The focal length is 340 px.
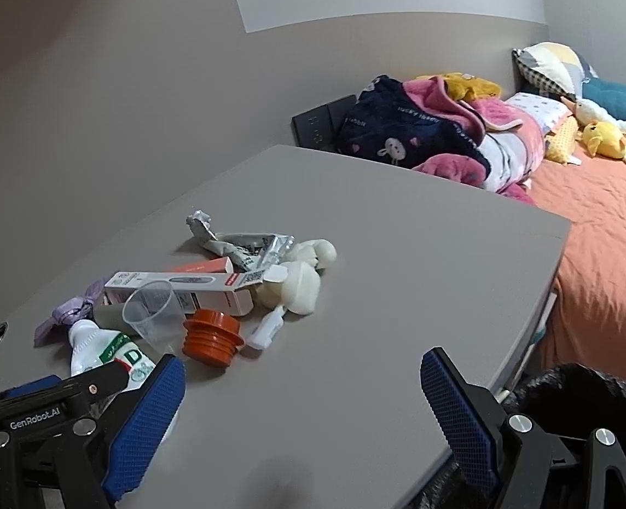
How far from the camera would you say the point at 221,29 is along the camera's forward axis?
0.443 metres

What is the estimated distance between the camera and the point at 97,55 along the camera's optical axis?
33.6cm

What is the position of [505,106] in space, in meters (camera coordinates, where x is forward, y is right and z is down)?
(0.704, 0.498, -0.385)

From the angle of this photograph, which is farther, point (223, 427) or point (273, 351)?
point (273, 351)

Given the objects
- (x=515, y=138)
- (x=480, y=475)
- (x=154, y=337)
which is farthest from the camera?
(x=515, y=138)

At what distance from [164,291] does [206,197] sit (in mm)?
279

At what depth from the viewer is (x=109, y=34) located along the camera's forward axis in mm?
334

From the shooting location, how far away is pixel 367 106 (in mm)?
601

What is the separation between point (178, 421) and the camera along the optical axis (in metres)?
0.197

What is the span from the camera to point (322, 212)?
0.368 metres

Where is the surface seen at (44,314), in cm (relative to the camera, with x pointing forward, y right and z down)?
(33.8, -35.7, 7.7)

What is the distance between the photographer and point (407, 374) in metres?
0.196

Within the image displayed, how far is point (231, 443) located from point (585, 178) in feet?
3.848

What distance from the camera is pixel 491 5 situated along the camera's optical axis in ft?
3.191

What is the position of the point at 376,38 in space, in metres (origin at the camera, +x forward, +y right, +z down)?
(0.657, 0.150, -0.504)

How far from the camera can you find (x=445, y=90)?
54.0 centimetres

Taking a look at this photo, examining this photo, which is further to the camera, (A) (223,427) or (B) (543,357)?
(B) (543,357)

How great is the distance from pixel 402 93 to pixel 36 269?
2.290 ft

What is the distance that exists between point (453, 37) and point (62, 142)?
3.587ft

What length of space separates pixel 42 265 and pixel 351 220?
45.1 centimetres

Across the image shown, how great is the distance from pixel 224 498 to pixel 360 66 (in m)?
0.773

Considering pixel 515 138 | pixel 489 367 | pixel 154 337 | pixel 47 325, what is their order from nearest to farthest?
1. pixel 489 367
2. pixel 154 337
3. pixel 47 325
4. pixel 515 138

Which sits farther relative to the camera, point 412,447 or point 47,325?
point 47,325
